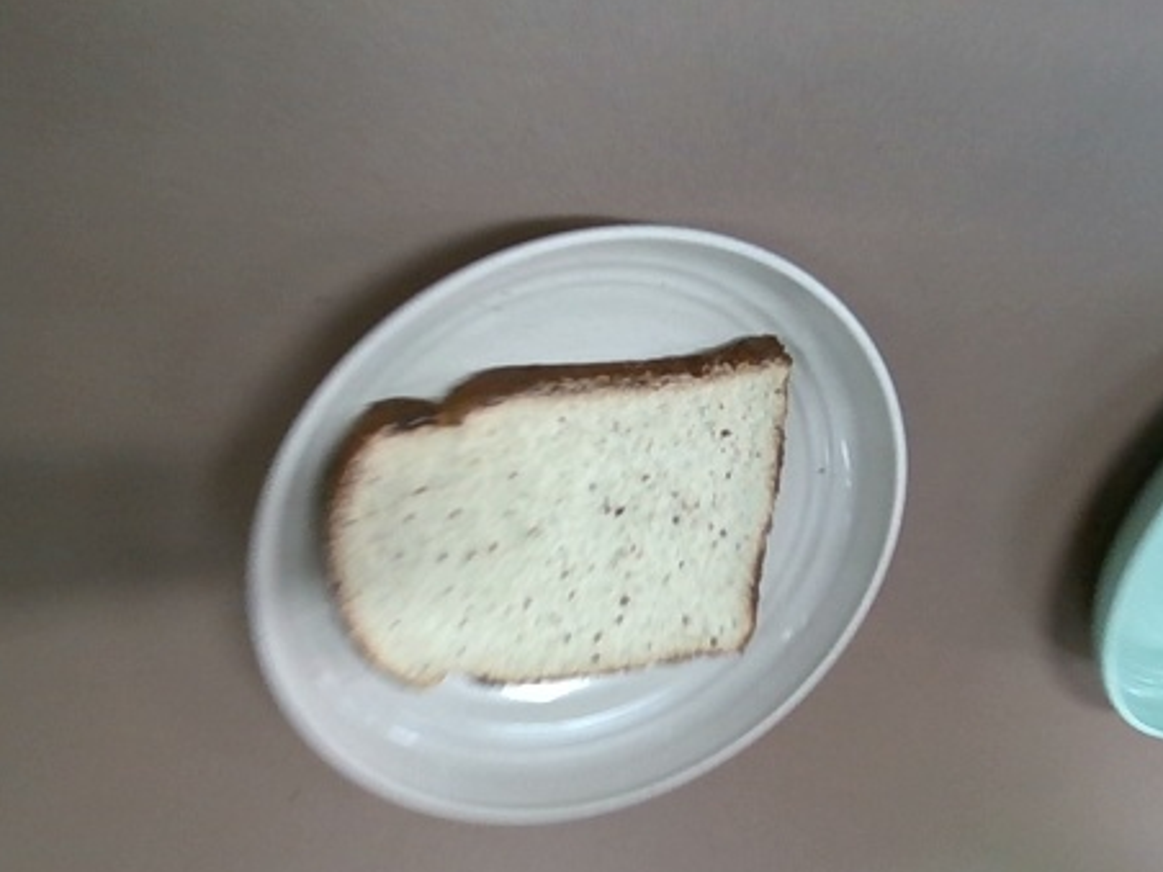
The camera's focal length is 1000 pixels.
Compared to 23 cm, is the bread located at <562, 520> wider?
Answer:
no
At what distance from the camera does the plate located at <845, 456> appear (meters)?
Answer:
0.317
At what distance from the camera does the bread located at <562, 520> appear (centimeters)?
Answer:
29.5
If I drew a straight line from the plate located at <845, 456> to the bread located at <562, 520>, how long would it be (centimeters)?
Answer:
9.5
